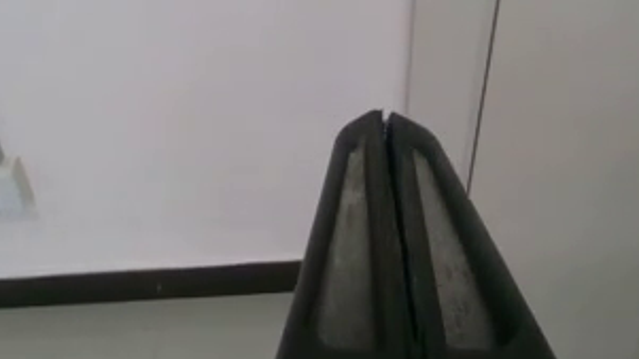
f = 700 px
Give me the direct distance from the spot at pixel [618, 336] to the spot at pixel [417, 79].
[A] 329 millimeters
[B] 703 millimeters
A
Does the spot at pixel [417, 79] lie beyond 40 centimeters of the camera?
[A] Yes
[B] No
A
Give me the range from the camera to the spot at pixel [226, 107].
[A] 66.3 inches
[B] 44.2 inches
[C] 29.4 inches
C
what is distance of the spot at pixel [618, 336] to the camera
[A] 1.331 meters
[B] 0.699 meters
B
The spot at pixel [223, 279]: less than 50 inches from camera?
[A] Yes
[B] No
A
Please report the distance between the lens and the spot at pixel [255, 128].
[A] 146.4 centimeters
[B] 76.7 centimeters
B
